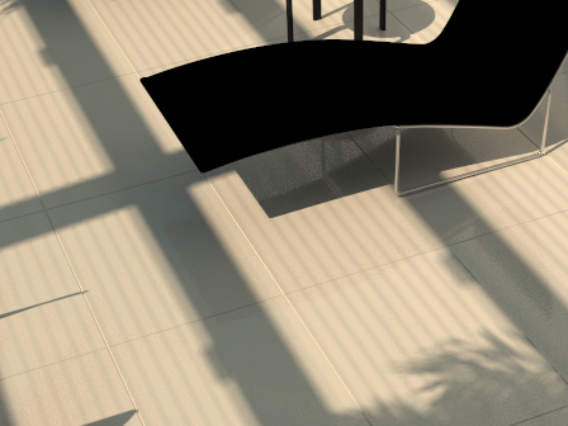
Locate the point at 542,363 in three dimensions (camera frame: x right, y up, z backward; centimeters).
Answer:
(107, -62, -453)

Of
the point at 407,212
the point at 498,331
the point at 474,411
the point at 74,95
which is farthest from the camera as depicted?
the point at 74,95

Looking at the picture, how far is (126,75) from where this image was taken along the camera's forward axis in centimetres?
670

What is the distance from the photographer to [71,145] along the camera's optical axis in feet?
20.0

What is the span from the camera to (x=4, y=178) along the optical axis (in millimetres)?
5869

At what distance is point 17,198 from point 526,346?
2.68m

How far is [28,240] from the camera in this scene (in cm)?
541

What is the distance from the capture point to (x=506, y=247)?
5.18 metres

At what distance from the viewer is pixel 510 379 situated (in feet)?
14.6

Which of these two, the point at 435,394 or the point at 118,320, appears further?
the point at 118,320

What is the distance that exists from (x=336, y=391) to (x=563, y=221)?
157cm

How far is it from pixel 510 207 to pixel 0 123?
284 cm

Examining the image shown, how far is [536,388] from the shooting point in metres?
4.41

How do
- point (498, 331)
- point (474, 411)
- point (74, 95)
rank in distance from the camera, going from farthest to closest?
point (74, 95)
point (498, 331)
point (474, 411)

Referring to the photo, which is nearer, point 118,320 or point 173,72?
point 118,320

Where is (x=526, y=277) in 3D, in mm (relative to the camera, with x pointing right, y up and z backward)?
(1091, -288, -4995)

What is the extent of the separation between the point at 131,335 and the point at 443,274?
4.69 ft

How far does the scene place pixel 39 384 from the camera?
4.57 meters

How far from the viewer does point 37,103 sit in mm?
6481

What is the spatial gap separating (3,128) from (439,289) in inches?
107

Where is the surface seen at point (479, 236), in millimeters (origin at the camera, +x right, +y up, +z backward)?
(921, -114, -5267)

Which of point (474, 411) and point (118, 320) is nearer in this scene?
point (474, 411)

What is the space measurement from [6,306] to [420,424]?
1.97m
